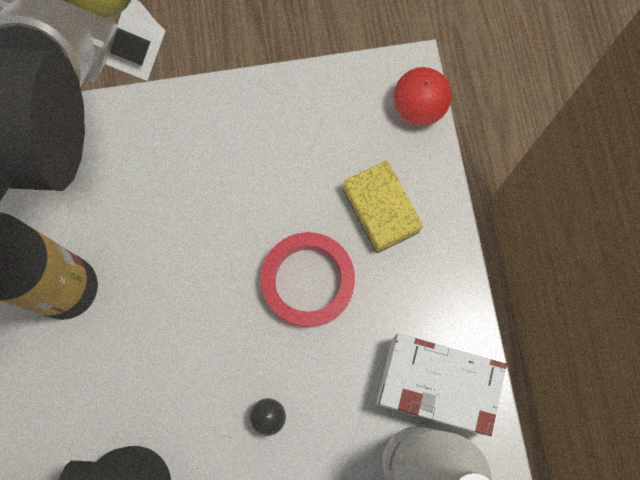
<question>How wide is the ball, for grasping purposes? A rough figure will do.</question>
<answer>4 cm</answer>
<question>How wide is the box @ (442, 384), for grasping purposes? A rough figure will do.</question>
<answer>8 cm</answer>
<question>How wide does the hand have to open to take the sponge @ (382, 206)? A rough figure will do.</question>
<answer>6 cm</answer>
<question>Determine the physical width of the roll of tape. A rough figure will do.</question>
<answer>10 cm</answer>
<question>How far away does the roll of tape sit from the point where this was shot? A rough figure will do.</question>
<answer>79 cm</answer>
